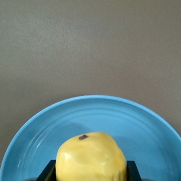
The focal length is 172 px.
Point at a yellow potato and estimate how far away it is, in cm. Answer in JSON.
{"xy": [90, 170], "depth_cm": 12.0}
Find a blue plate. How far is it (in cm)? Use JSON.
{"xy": [108, 114], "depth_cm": 17.7}
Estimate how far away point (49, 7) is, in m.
0.18
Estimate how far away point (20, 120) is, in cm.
19.1
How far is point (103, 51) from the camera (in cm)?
18.3
